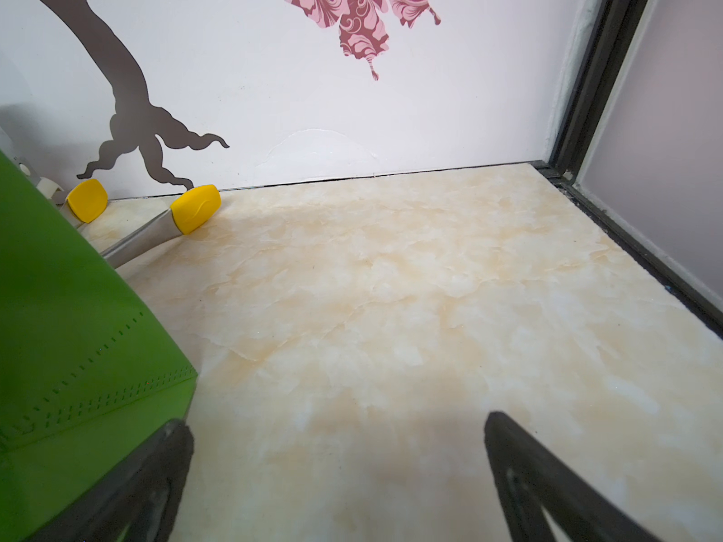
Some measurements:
please estimate depth for the spot at pixel (342, 506)
Roughly is fine.
Answer:
16 centimeters
From the camera's point of view, is the spot at pixel (690, 331) more than 11 centimeters away? Yes or no?
Answer:
Yes
How far away from the viewer does the spot at pixel (443, 267) sit? Roughly is fine.
Answer:
30 centimeters
which is nearer, the spot at pixel (564, 253) or the spot at pixel (136, 356)
Answer:
The spot at pixel (136, 356)
